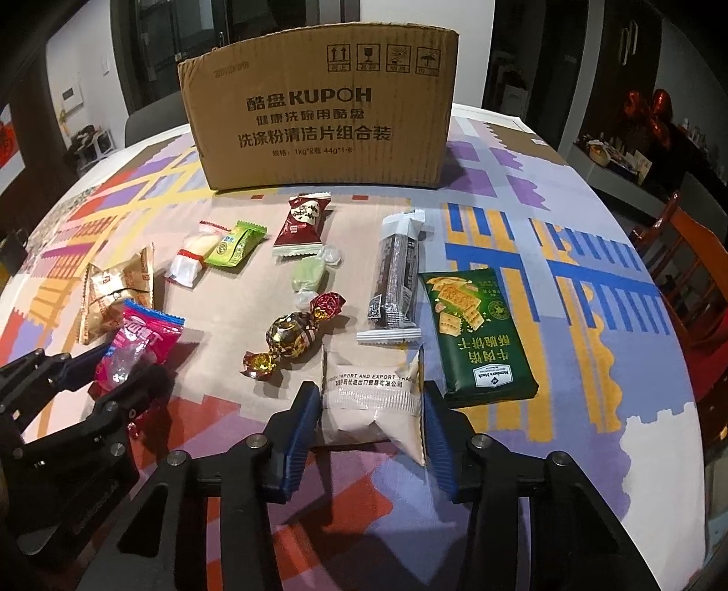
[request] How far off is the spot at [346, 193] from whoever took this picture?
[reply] Around 23.5 centimeters.
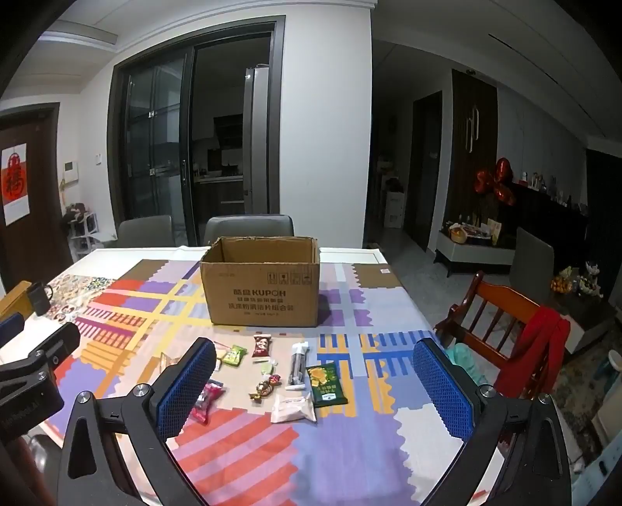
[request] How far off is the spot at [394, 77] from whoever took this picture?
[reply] Around 251.4 centimeters.
